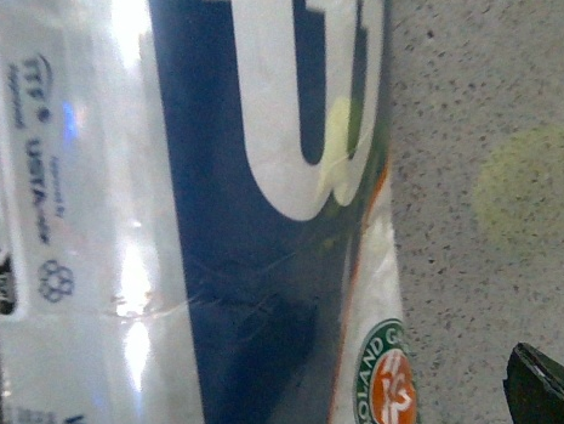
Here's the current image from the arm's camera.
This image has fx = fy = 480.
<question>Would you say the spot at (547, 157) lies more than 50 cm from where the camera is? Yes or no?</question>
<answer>no</answer>
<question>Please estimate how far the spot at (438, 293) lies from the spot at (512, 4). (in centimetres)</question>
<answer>11.8</answer>
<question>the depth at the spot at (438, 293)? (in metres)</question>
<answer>0.176</answer>
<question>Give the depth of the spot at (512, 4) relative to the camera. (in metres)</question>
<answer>0.199</answer>
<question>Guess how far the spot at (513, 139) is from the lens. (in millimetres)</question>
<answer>197</answer>
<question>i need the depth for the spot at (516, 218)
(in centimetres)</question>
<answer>19.7</answer>
